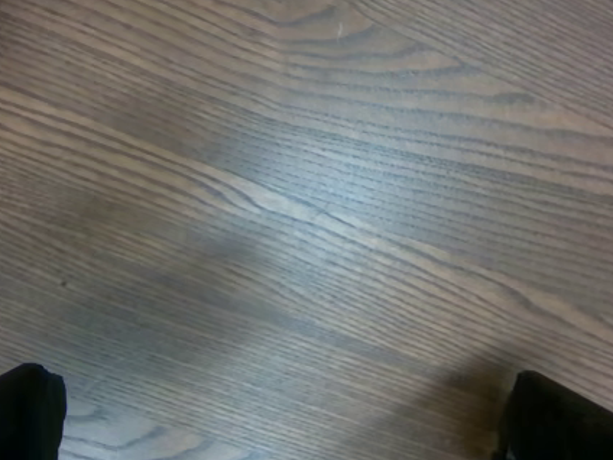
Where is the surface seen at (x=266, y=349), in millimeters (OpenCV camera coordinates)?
(-26, 75, 297)

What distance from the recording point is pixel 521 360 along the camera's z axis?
33.0 cm

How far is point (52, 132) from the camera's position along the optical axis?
0.27m

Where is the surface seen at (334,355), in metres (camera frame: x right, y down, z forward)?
(0.018, 0.081, 0.306)

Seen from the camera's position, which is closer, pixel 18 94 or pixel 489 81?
pixel 18 94

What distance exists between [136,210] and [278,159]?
0.09m

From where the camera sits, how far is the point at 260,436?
0.30m

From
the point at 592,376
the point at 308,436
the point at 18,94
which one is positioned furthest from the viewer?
the point at 592,376

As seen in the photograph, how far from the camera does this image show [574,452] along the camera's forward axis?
0.08 meters

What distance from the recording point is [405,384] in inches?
12.43

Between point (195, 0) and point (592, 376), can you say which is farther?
point (592, 376)

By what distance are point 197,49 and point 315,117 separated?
8.3 cm

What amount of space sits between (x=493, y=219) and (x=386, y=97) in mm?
108

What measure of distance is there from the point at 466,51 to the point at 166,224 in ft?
0.73

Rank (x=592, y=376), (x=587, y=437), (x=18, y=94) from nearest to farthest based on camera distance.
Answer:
1. (x=587, y=437)
2. (x=18, y=94)
3. (x=592, y=376)

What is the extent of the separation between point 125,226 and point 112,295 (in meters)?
0.04

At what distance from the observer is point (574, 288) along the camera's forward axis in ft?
1.10

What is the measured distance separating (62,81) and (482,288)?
294 mm

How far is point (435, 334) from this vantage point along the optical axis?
318 mm

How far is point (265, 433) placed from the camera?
0.30 meters

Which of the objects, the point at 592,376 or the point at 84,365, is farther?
the point at 592,376

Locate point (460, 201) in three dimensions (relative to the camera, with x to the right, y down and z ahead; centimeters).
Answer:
(10.1, -1.9, 31.5)

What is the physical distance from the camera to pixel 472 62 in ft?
1.02
